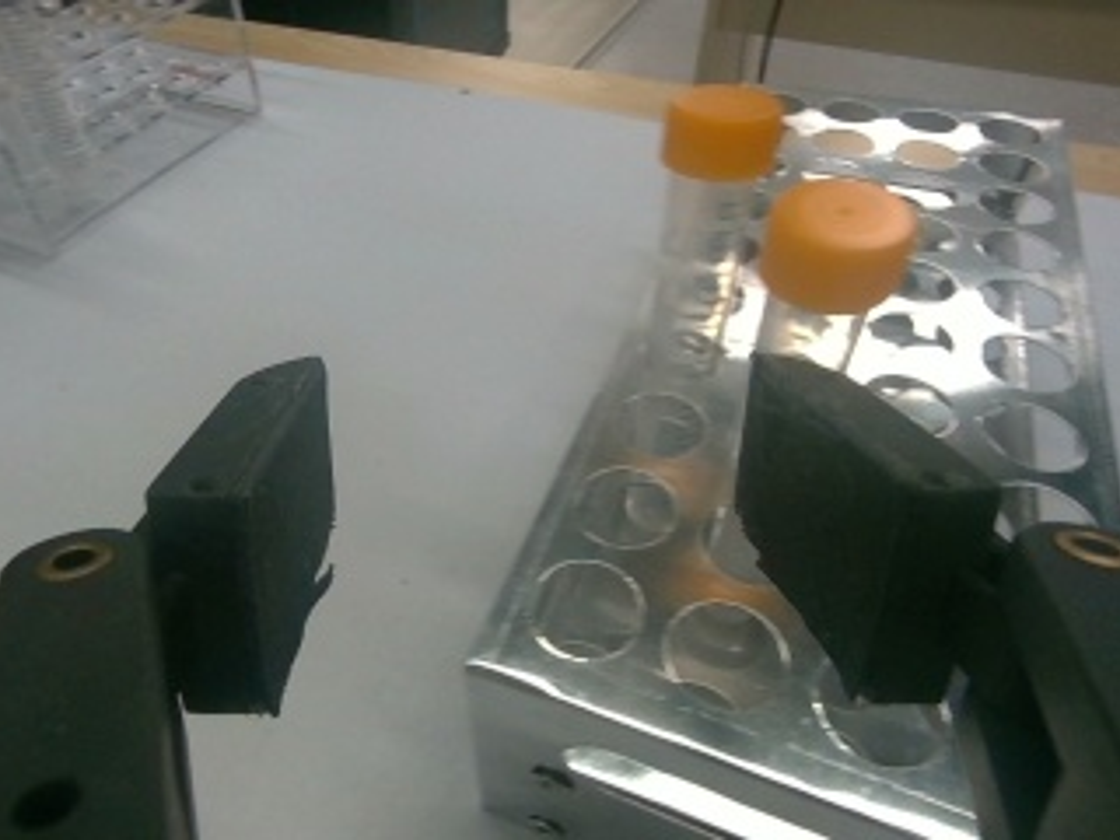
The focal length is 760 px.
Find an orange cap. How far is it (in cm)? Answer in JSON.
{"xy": [841, 225], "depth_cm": 10.9}
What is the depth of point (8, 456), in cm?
25.6
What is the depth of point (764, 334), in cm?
12.9
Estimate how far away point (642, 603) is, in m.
0.130
